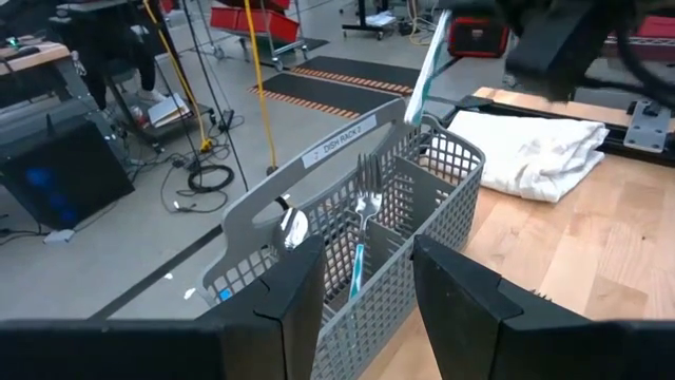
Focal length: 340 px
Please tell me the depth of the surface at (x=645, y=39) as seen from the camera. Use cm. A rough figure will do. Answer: Somewhere near 231cm.
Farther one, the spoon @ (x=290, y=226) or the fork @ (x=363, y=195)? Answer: the fork
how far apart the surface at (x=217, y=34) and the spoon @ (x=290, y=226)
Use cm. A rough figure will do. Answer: roughly 458cm
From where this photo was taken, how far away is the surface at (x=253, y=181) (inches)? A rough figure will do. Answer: That's 80in.
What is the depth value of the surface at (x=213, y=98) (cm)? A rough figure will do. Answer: The depth is 282cm.
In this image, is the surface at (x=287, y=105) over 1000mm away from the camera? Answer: yes
